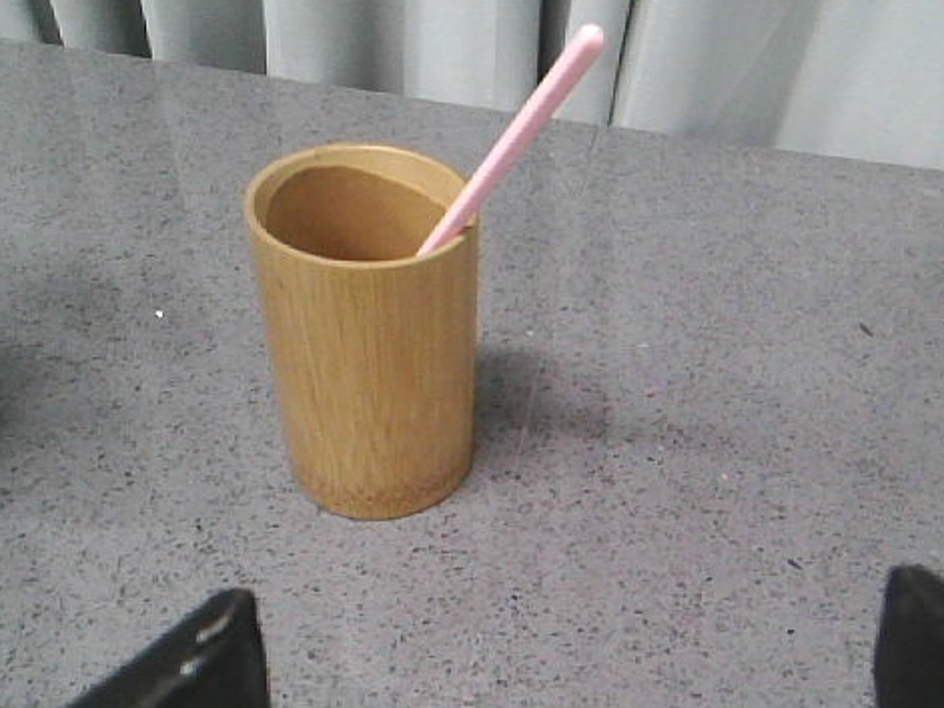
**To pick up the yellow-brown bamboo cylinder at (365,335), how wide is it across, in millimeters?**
75

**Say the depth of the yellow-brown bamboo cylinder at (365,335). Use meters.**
0.336

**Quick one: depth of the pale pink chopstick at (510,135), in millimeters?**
304

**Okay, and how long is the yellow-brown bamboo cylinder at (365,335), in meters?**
0.146

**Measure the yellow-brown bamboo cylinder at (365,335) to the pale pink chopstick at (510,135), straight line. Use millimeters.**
85

